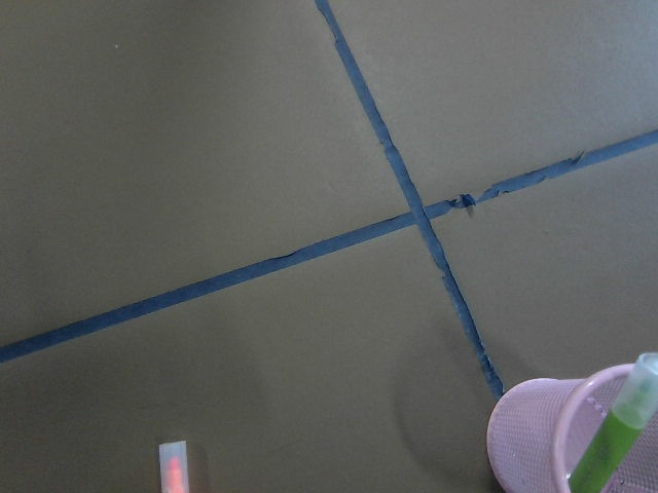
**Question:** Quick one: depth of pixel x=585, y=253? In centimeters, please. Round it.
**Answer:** It's roughly 34 cm from the lens.

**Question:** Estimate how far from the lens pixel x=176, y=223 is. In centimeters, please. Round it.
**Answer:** 34 cm or so.

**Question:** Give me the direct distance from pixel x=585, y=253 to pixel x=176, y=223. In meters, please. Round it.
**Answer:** I'd say 0.29 m.

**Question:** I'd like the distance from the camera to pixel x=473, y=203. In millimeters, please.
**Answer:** The camera is 345 mm from pixel x=473, y=203.

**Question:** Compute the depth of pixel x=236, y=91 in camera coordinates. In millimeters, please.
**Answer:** Approximately 369 mm.

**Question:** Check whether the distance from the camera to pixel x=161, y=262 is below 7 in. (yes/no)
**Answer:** no

